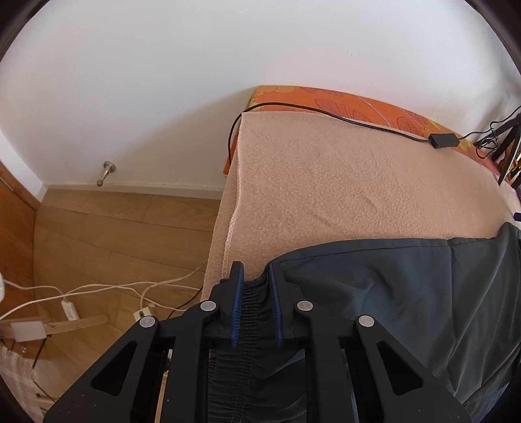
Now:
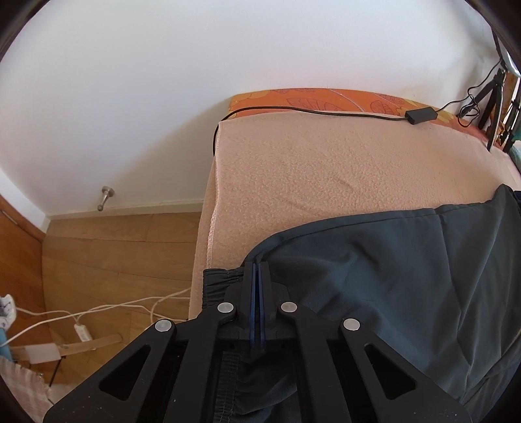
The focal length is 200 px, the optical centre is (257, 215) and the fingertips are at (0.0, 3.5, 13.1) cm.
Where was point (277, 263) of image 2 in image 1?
[298, 281]
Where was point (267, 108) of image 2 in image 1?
[293, 106]
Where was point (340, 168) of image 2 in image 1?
[367, 185]
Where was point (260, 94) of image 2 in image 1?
[286, 89]
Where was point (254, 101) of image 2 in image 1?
[280, 96]
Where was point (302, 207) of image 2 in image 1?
[327, 223]
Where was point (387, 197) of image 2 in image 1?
[407, 222]
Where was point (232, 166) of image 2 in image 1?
[255, 165]
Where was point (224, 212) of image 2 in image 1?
[244, 217]
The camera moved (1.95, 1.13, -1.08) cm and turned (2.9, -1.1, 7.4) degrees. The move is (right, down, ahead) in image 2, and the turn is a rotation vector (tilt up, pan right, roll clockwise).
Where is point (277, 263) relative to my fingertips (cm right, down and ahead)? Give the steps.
In image 1: (298, 281)
Lens distortion: small
Corrected for the turn = (298, 281) rotated by (-2.9, 1.1, -7.4) degrees = (312, 286)
Disparity in x = 312 − 277 = 35 px
Pixels from centre = 312 − 257 = 55 px
Depth = (focal length × move right − pixels from centre × move ahead) ÷ disparity = (200 × 1.95 − 55 × (-1.08)) ÷ 35 = (390 − (-59.4)) ÷ 35 = 449.4 ÷ 35 = 12.8 cm
Right of the camera = (x − centre x) × depth ÷ focal length = (277 − 257) × 12.8 ÷ 200 = 1.3 cm
Down from the camera = (y − centre y) × depth ÷ focal length = (263 − 215) × 12.8 ÷ 200 = 3.1 cm
From the fingertips = (right, down, depth) − fingertips = (1.3, 3.1, 12.8) − (0.0, 3.5, 13.1) = (1.3, -0.4, -0.3) cm
Would closing now pinch that exact spot? yes
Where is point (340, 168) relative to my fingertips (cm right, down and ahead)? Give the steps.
In image 1: (367, 185)
Lens distortion: too large to triangulate
Depth ≈ 16.2 cm
Right of the camera ≈ 7.4 cm
Down from the camera ≈ -4.2 cm
From the fingertips = (right, down, depth) − fingertips = (7.4, -4.2, 16.2) − (0.0, 3.5, 13.1) = (7.4, -7.7, 3.1) cm
Would closing now pinch that exact spot? no
